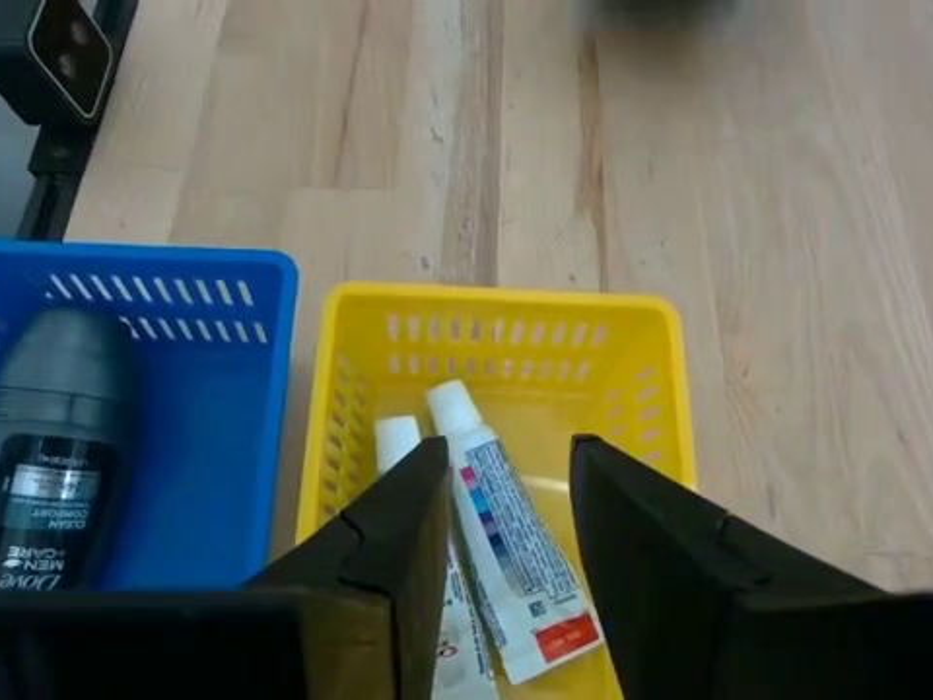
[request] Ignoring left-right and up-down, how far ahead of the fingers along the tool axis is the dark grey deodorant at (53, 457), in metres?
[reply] About 0.073 m.
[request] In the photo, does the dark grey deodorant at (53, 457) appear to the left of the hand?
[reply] Yes
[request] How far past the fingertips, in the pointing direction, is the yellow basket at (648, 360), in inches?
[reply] About 3.8 in.
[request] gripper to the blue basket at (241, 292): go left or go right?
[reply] Left for the blue basket at (241, 292).
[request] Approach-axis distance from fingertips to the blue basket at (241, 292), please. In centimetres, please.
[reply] 11.0 cm in the pointing direction.
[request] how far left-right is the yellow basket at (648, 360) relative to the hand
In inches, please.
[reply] Close to 2.1 in right.
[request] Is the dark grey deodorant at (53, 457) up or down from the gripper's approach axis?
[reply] Shift down.
